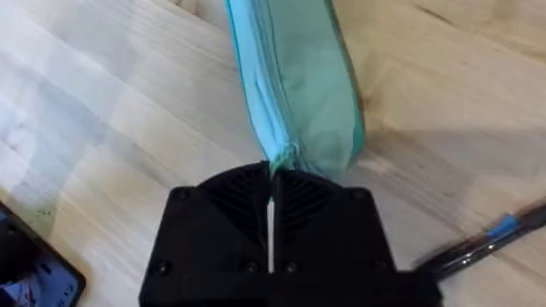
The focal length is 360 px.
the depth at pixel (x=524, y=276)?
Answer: approx. 268 millimeters
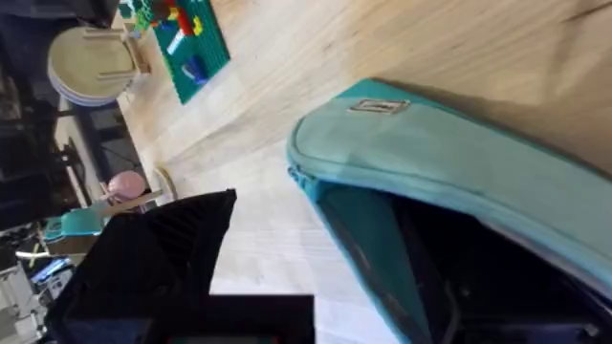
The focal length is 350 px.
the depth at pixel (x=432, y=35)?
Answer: approx. 217 millimeters
